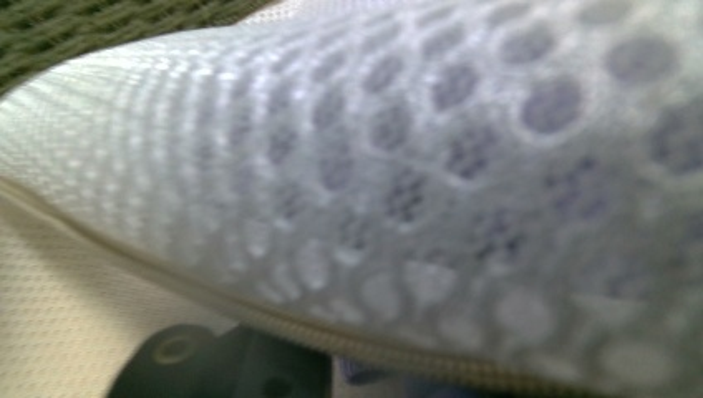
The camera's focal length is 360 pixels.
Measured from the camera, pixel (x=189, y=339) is 65 mm away.
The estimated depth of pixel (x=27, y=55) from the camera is 165 mm.
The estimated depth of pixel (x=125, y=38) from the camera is 188 mm.
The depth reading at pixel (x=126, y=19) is 185 mm.
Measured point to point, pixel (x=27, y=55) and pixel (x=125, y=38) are 42 mm apart.
